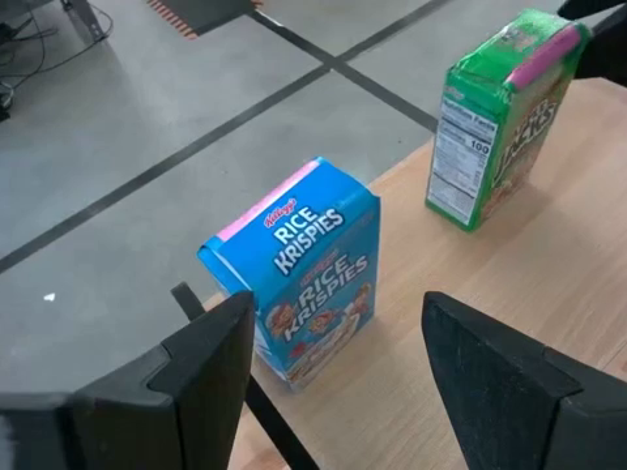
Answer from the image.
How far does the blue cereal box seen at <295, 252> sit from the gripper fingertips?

0.059 m

